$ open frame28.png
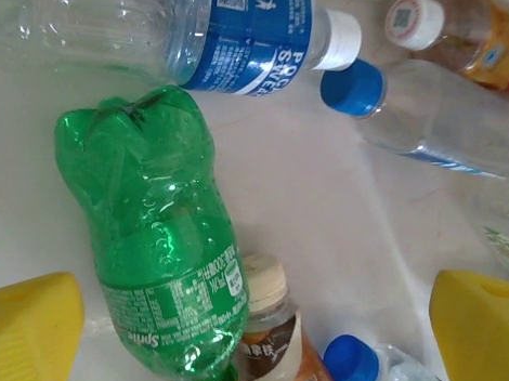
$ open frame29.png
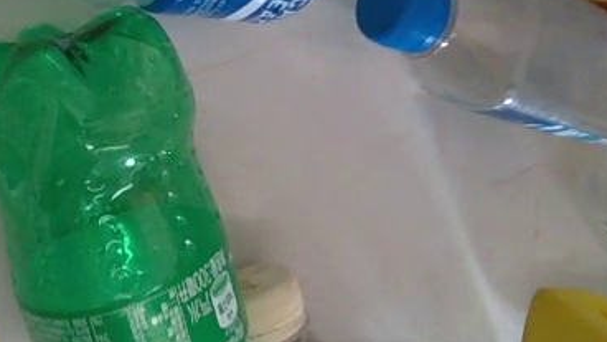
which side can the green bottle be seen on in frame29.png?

left

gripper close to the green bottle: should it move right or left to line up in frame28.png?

left

